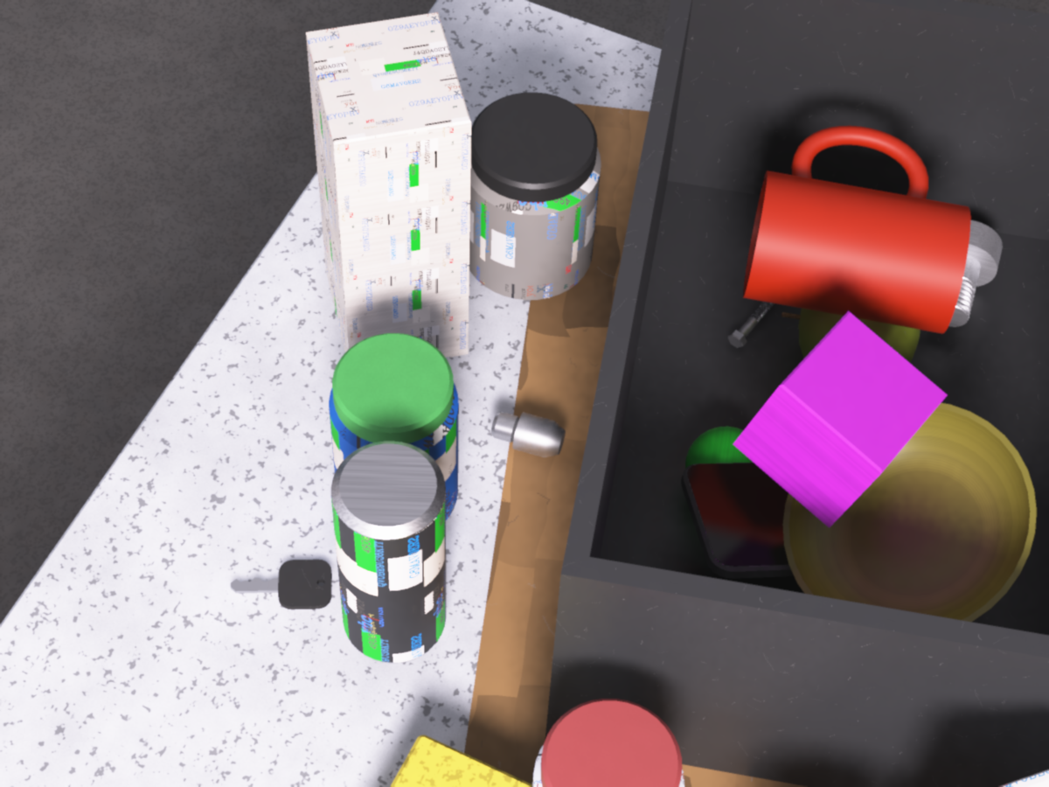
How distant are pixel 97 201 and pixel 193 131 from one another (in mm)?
132

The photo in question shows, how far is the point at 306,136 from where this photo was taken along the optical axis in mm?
2098

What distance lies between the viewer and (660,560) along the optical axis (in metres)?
1.050

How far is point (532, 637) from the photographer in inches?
40.39

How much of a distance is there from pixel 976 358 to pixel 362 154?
1.262ft

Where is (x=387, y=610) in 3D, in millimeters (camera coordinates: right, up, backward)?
(-66, -105, -966)

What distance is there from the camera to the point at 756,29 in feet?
3.549

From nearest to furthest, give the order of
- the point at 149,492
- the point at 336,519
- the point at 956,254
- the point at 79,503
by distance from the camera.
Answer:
the point at 336,519 < the point at 956,254 < the point at 149,492 < the point at 79,503

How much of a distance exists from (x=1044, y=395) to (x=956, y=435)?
6.23 inches

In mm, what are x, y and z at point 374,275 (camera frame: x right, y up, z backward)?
(-78, 62, -1045)

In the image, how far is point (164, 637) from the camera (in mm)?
1021

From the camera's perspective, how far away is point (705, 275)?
3.797ft

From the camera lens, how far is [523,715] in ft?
3.285

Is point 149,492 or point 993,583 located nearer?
point 993,583

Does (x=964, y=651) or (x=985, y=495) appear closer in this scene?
(x=964, y=651)

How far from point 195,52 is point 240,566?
1224mm

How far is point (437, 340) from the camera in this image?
1108mm
